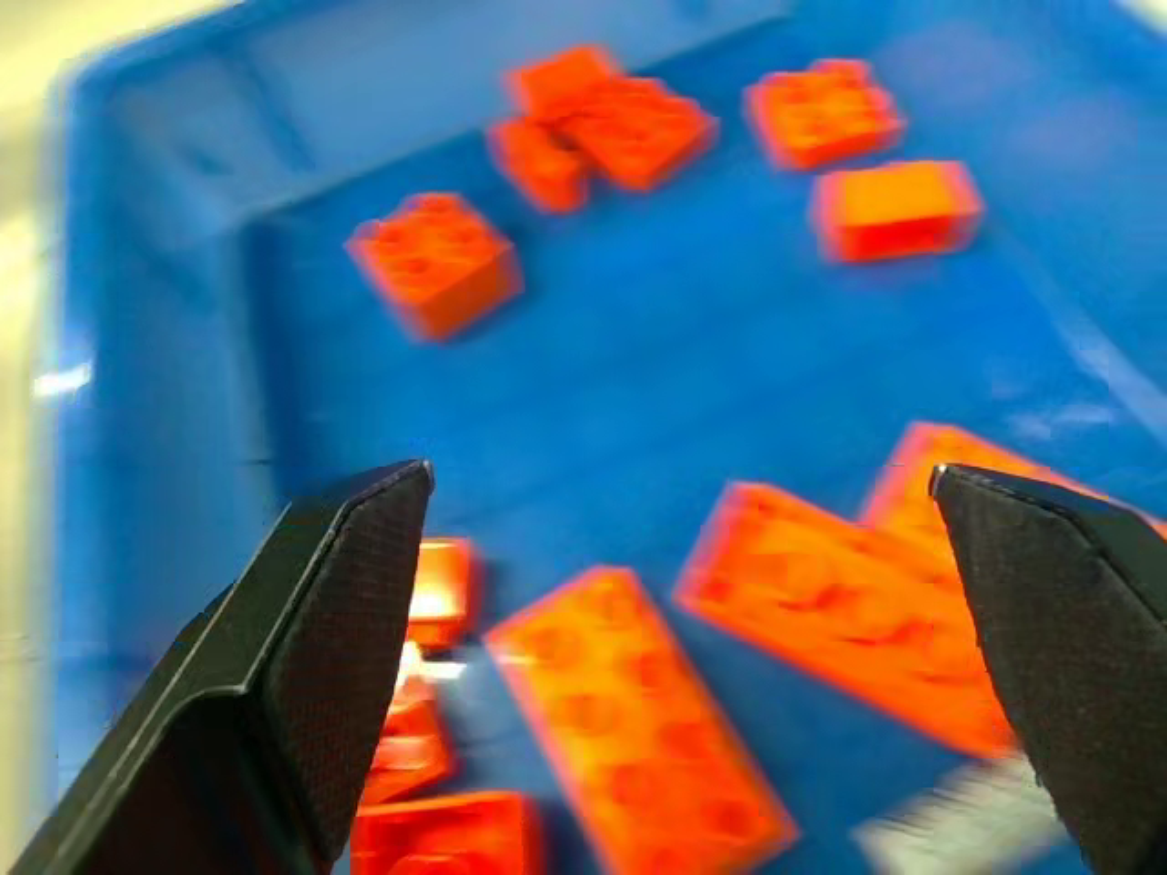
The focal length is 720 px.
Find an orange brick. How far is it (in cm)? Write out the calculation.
Location: (440, 263)
Edge pixels: (402, 206), (477, 318)
Apparent span = sqrt((477 - 402)**2 + (318 - 206)**2) = 135 px
True span ~ 3.9 cm
Distance from the camera = focal length * true span / apparent span = 720 * 3.9 / 135 = 20.8 cm
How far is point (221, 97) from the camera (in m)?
0.214
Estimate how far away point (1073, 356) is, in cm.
17.5
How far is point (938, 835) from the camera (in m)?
0.128
